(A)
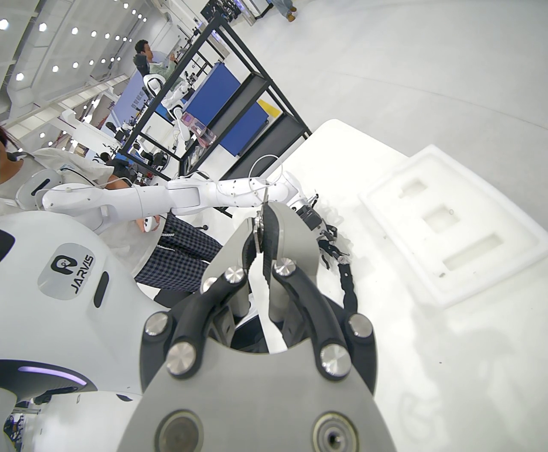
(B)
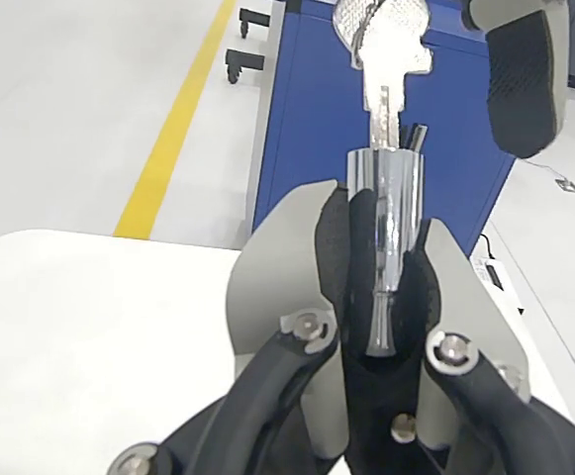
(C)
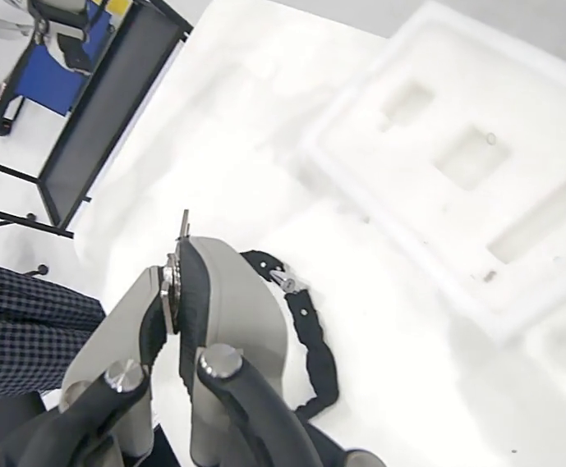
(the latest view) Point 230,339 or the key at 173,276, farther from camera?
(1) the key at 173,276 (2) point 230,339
(1)
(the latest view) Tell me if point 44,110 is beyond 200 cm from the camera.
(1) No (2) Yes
(2)
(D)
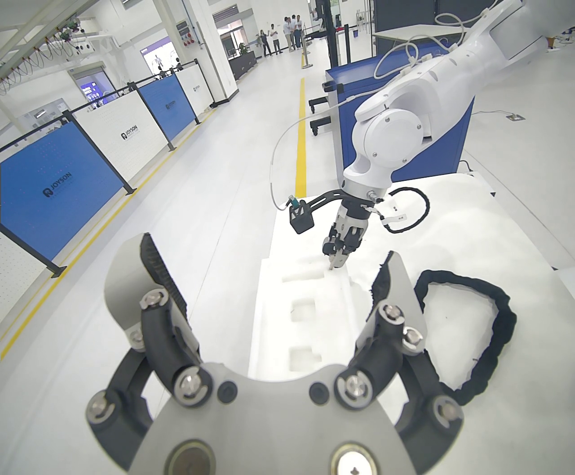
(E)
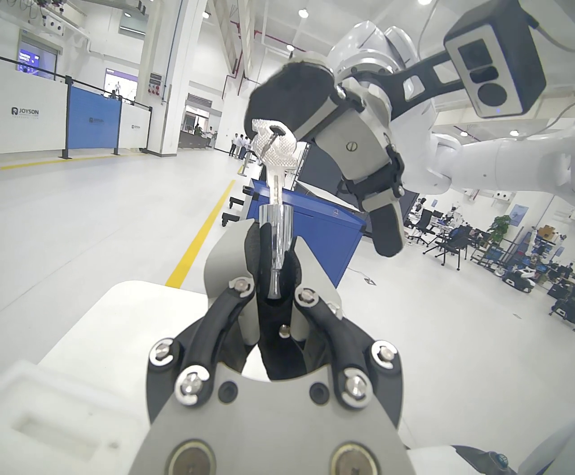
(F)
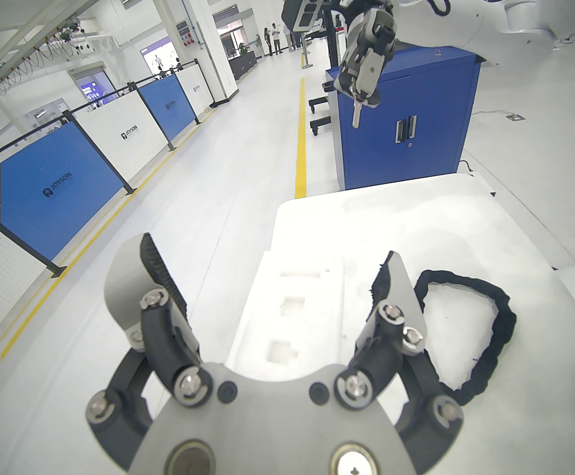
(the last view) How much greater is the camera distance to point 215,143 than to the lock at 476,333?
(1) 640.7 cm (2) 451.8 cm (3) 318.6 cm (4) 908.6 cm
(3)
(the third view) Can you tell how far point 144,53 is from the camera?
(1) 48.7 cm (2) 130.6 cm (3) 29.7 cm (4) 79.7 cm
(2)
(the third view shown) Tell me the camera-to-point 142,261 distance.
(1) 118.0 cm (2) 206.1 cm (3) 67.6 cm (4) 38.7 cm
(3)
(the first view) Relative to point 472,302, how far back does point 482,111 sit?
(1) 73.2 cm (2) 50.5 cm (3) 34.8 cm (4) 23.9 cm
(1)
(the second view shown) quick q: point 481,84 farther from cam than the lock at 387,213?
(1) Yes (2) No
(1)
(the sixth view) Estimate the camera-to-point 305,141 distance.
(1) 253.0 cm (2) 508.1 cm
(1)
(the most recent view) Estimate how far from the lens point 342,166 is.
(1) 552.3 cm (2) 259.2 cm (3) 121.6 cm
(3)
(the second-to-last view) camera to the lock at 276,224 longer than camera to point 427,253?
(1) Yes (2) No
(2)
